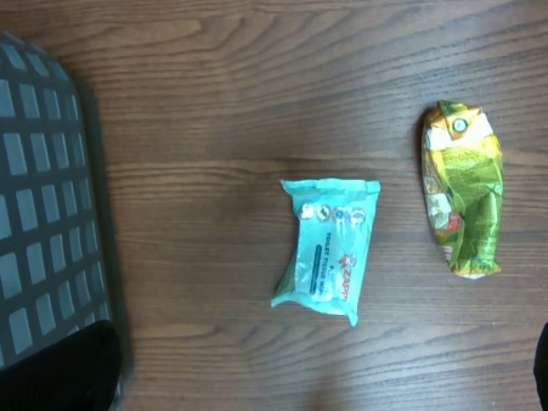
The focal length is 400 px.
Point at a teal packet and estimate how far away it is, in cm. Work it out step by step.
Position in the image: (334, 202)
Edges: (319, 311), (331, 179)
Span in the image = √((331 - 319)² + (311 - 179)²) = 133 px
Physical span ≈ 12.3 cm
Depth = focal length · physical span / span in the image = 400 · 12.3 / 133 = 37.0 cm
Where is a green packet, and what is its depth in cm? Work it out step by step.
Position in the image: (461, 146)
Edges: (462, 103), (462, 275)
Span in the image = 275 - 103 = 172 px
Physical span ≈ 13.0 cm
Depth = focal length · physical span / span in the image = 400 · 13.0 / 172 = 30.2 cm
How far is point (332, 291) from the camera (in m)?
0.34
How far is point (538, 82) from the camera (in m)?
0.33
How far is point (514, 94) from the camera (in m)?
0.33
